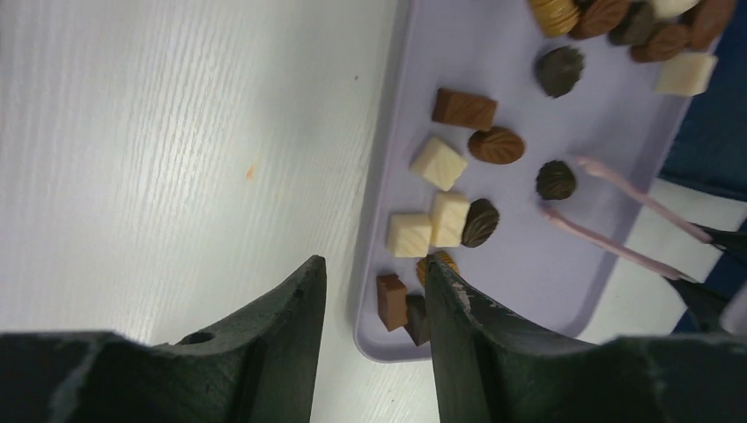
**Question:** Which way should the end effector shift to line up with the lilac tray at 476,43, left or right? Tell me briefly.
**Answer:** Right for the lilac tray.

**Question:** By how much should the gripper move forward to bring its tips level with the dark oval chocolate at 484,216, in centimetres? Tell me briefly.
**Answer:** About 8.2 centimetres along the axis.

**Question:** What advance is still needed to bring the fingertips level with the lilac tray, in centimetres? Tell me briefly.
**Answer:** The lilac tray is 13.7 centimetres ahead.

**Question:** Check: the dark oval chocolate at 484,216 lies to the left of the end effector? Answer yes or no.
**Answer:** No.

